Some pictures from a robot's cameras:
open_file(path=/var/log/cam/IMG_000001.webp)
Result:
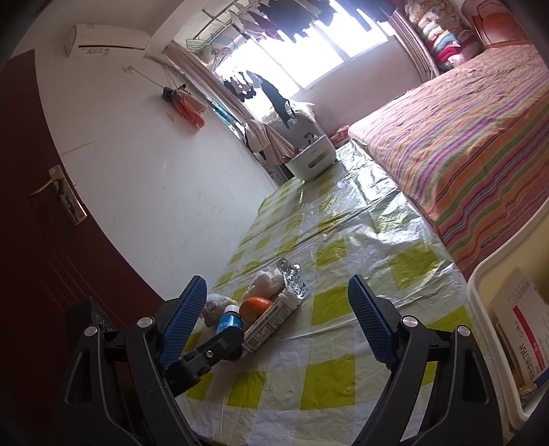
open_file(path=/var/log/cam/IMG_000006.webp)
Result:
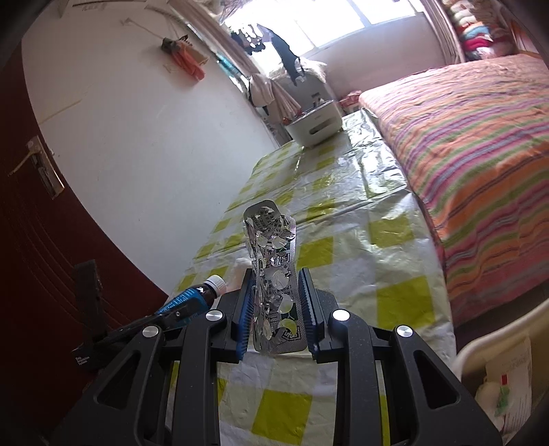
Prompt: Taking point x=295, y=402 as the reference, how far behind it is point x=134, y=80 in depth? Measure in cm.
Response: 53.1 cm.

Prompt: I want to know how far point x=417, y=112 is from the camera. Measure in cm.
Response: 46.0 cm.

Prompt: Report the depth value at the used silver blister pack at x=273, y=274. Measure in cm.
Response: 12.4 cm.

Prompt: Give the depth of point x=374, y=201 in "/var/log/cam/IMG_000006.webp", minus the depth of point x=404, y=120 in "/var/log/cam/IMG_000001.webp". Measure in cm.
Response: -32.7 cm.

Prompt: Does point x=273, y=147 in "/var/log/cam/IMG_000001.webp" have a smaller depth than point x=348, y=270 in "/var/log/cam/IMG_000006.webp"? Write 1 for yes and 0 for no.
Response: 0

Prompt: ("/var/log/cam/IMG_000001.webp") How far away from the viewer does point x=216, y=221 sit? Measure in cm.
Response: 105.5 cm.

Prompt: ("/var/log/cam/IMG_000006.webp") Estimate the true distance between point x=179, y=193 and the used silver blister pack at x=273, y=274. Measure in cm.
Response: 81.9 cm.

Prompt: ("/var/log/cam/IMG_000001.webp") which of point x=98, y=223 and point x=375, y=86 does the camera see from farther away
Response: Point x=375, y=86.

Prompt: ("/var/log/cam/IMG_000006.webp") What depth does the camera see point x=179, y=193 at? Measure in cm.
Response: 81.7 cm.

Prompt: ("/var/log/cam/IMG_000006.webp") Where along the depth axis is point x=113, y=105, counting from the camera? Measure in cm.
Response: 58.5 cm.

